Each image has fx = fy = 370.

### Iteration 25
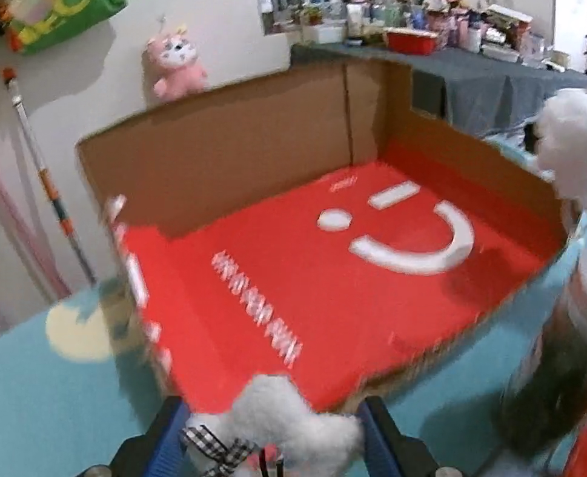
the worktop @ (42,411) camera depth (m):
0.222

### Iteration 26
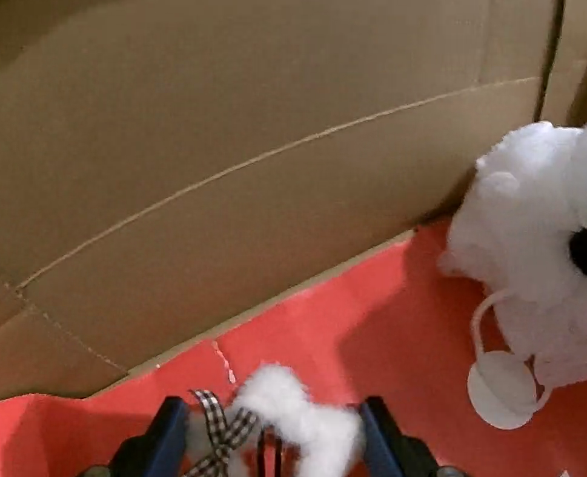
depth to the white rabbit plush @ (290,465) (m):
0.101
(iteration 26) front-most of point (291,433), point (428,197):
point (291,433)
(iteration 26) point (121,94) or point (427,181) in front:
point (121,94)
